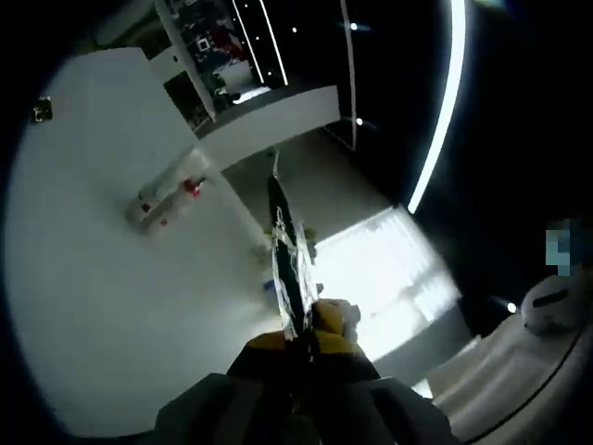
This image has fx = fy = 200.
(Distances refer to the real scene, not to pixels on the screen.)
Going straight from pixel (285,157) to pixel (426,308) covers 3.34 metres.
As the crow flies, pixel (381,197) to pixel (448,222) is 1.14 metres.
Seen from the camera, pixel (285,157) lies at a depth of 3.33 metres.
